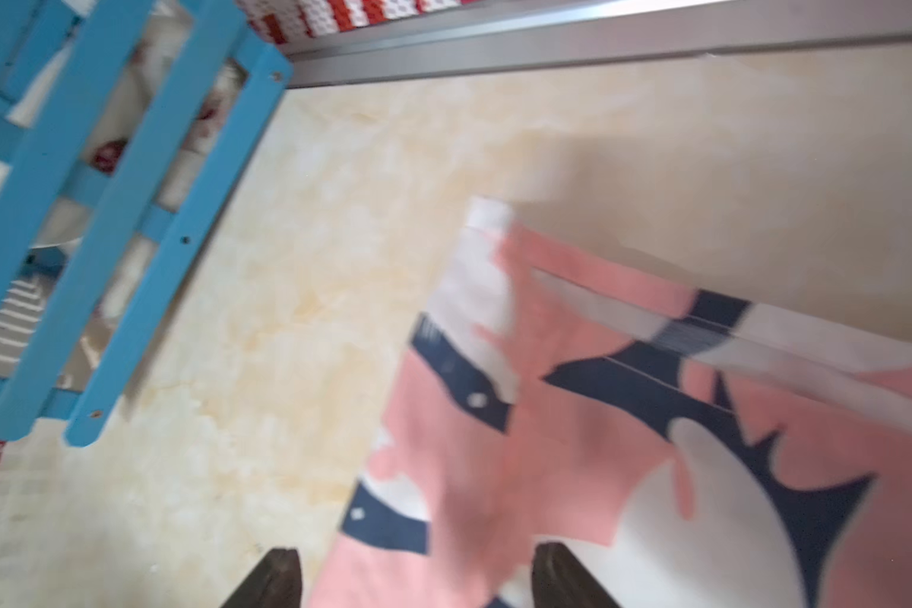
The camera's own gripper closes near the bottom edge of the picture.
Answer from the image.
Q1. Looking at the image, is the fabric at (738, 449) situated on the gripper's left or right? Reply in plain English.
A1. It's right for the fabric at (738, 449).

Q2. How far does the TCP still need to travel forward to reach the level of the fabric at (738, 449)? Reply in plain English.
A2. About 30 mm.

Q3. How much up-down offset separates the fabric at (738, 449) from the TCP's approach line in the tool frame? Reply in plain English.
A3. Approximately 12 mm up.

